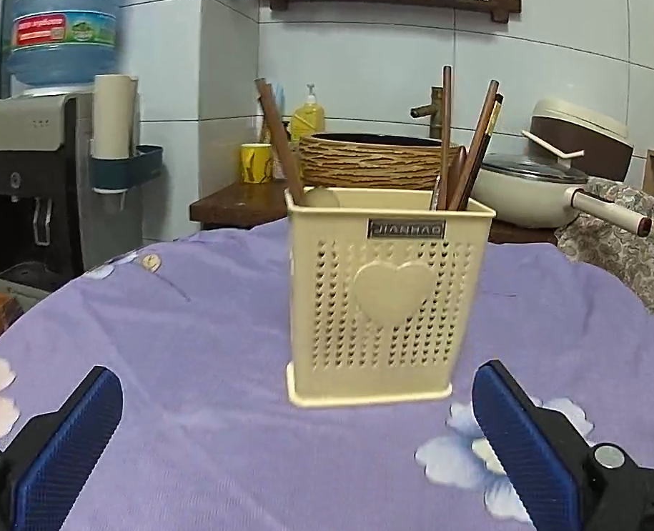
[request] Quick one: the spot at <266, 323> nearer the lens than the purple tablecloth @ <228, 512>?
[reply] no
